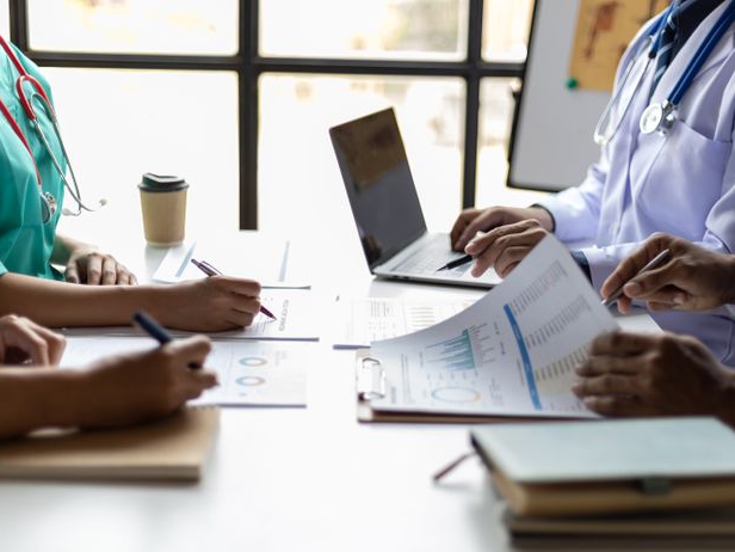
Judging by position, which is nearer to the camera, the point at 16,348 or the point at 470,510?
the point at 470,510

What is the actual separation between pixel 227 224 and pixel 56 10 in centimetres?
78

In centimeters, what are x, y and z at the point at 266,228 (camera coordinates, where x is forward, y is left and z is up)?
(315, 31, 14)

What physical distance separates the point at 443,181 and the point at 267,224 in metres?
0.55

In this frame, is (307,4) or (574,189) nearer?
(574,189)

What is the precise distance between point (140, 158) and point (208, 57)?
42 cm

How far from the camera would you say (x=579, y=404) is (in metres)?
1.16

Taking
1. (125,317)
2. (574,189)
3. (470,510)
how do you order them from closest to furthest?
(470,510) < (125,317) < (574,189)

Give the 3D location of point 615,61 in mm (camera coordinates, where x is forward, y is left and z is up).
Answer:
(2648, -641, 554)

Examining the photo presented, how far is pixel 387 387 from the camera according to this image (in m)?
1.23

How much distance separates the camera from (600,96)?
2687 millimetres

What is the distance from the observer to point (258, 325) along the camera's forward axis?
1.50 meters

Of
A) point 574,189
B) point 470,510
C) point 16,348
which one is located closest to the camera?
point 470,510

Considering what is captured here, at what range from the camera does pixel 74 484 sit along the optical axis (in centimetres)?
98

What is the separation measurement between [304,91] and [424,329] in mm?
1777

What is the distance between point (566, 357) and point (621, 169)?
0.84m

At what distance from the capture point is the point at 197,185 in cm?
316

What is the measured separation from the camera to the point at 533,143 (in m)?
2.80

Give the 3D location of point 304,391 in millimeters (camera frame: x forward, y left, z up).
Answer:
(1238, 75, -139)

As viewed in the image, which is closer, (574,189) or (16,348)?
(16,348)

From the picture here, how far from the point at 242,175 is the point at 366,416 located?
1.96 metres

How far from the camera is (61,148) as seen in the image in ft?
6.10

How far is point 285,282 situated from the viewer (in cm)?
178
